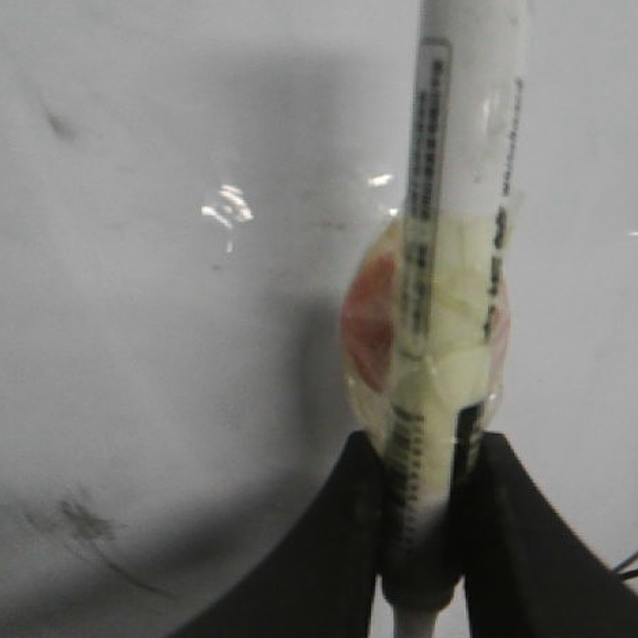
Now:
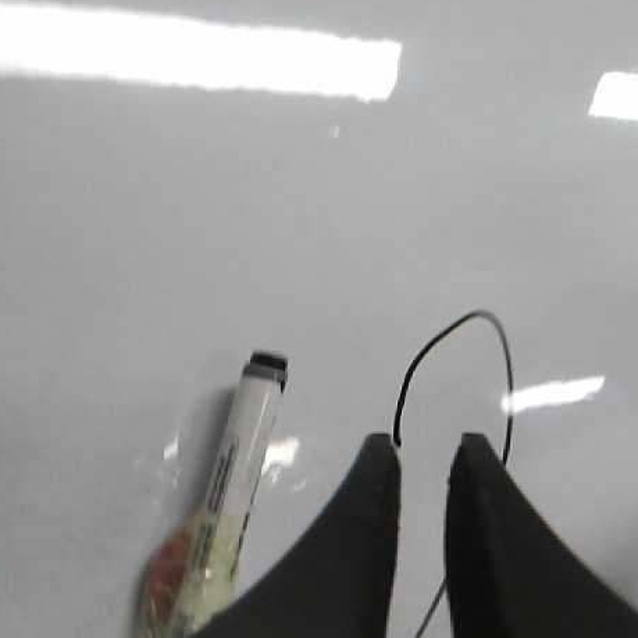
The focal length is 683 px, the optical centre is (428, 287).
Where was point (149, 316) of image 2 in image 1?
out of view
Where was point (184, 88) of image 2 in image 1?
out of view
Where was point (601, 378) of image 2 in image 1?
out of view
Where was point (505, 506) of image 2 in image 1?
on the gripper
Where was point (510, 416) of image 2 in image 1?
out of view
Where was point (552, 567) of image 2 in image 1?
on the gripper
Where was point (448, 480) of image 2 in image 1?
on the gripper
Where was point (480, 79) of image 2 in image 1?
out of view
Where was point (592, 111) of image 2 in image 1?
out of view
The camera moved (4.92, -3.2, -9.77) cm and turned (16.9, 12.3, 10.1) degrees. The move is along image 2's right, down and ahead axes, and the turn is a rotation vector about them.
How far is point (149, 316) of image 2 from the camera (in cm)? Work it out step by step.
In image 1: out of view, so can't triangulate
Depth ~ 23.1 cm
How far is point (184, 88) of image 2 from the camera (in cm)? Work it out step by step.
In image 1: out of view, so can't triangulate
Depth ~ 24.7 cm
